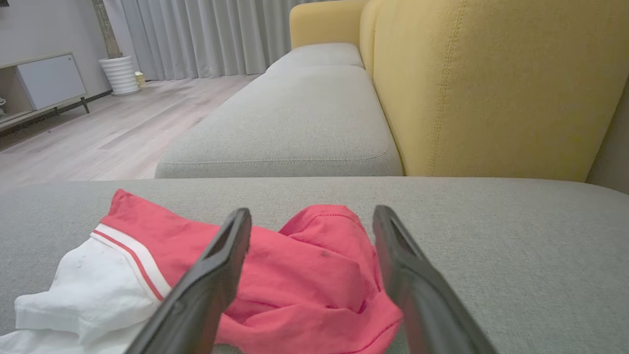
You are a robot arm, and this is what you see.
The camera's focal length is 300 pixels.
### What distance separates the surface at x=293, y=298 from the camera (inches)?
Around 7.7 in.

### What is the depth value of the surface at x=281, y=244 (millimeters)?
Around 222 mm.

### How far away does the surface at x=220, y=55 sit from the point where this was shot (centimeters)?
Around 381.5 cm.

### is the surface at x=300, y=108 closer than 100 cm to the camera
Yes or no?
Yes.

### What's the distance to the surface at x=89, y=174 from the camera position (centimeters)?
Around 147.2 cm.

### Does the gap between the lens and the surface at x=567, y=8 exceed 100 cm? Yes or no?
No.

